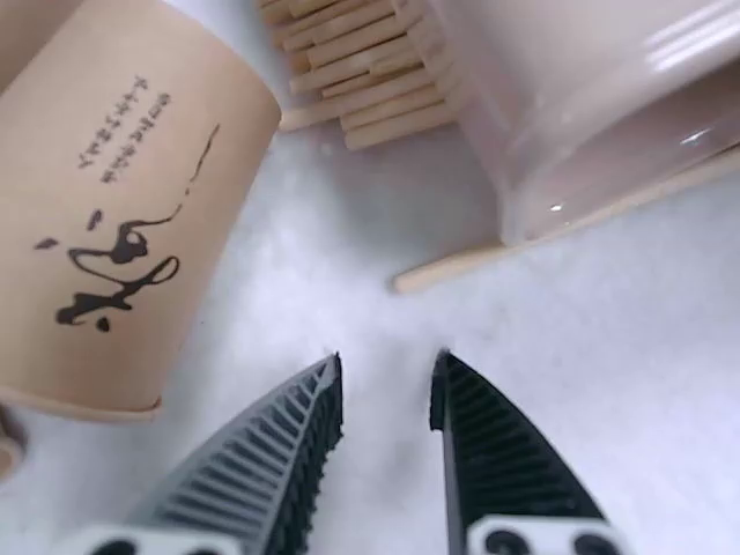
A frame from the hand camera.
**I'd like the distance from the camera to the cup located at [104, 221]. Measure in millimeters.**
109 millimeters

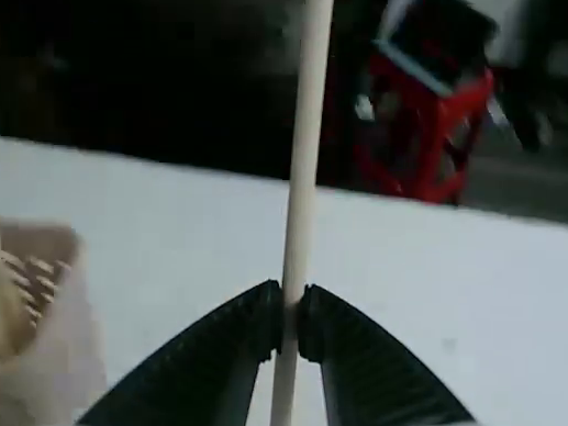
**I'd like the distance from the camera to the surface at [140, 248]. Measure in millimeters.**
412 millimeters

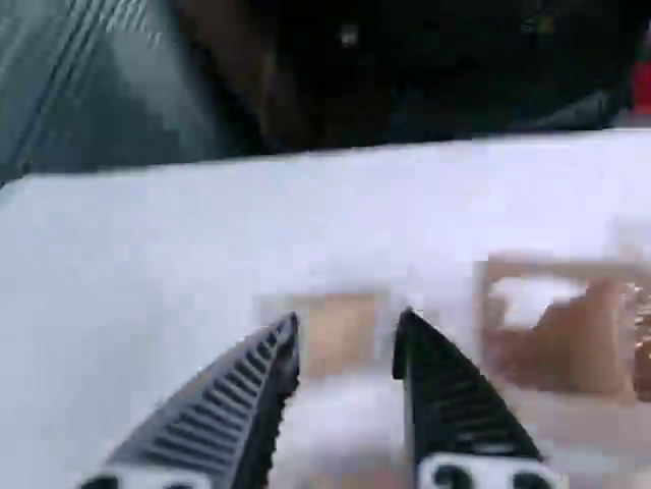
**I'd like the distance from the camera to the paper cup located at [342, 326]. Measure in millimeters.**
335 millimeters

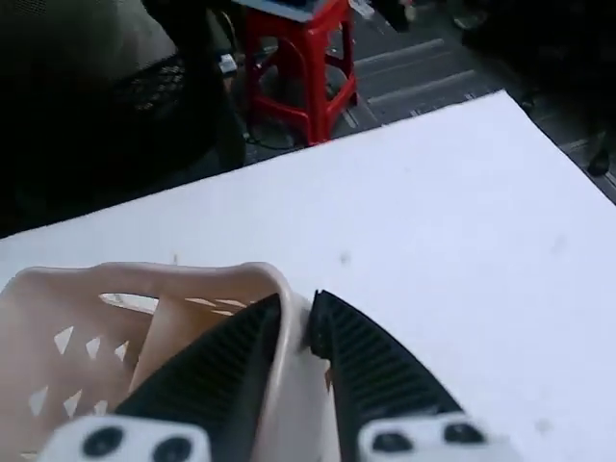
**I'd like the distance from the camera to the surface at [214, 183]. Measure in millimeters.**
500 millimeters

